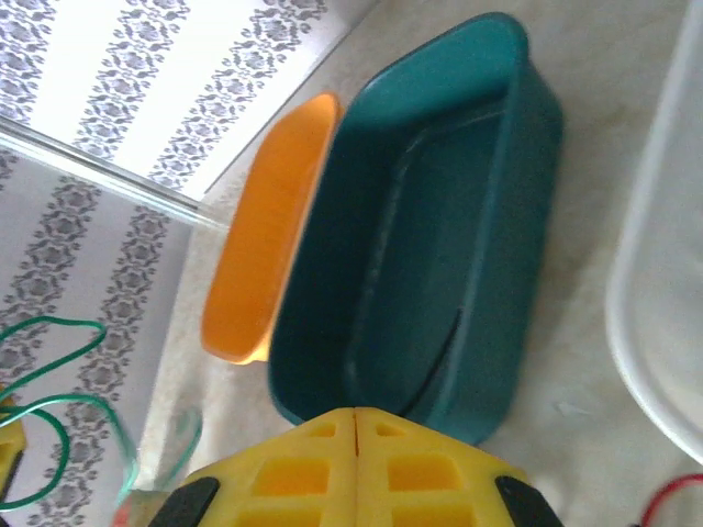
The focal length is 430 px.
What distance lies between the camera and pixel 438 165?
0.320 meters

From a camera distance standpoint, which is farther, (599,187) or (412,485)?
(599,187)

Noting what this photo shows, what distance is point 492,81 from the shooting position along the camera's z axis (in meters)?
0.272

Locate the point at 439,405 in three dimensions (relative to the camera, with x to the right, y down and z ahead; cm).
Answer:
(3.5, 5.5, 17.2)

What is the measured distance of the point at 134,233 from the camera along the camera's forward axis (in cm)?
83.5

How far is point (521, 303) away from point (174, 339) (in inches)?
24.59

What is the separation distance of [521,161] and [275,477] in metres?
0.188

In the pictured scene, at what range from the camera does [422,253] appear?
0.994 ft

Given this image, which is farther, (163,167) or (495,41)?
(163,167)

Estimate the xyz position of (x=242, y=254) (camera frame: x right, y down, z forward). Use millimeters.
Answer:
(-116, -15, 460)

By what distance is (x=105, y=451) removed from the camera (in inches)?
26.90

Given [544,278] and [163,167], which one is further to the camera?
[163,167]

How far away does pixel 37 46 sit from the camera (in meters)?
0.609

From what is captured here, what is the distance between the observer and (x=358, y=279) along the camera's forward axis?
333 millimetres

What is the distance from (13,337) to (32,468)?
19.6 cm

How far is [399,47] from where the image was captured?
436mm

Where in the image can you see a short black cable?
[439,354]

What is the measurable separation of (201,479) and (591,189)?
229mm
